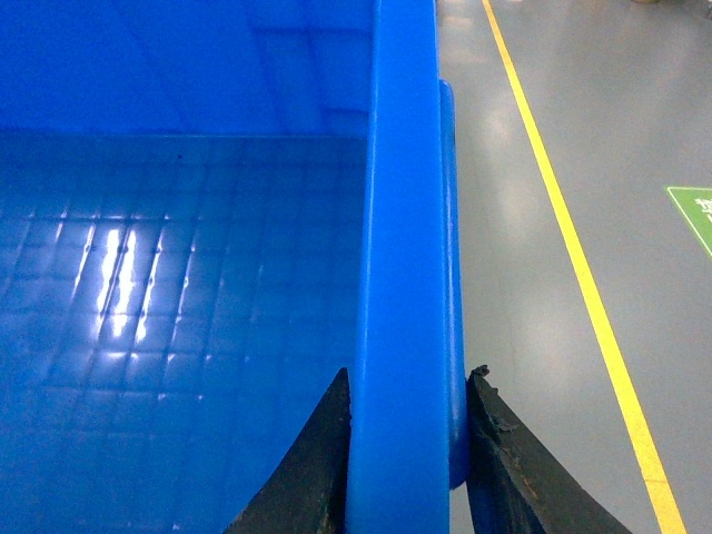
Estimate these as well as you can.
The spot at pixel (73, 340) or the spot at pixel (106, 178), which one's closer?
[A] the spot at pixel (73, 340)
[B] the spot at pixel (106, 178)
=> [A]
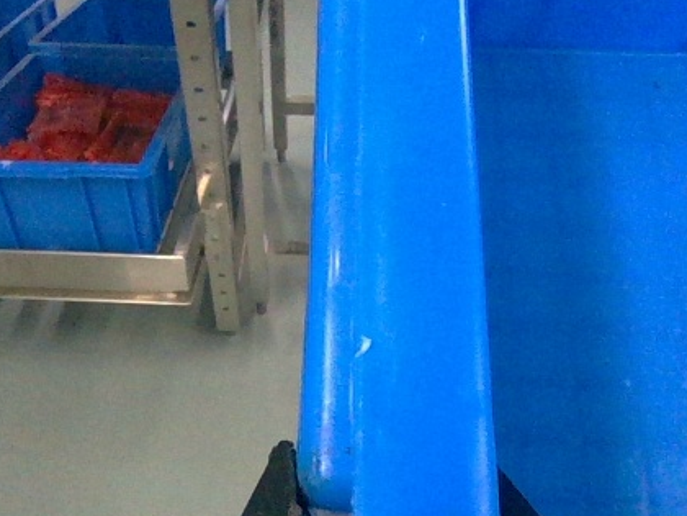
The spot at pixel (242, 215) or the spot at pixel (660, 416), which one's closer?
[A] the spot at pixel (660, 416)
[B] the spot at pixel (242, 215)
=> [A]
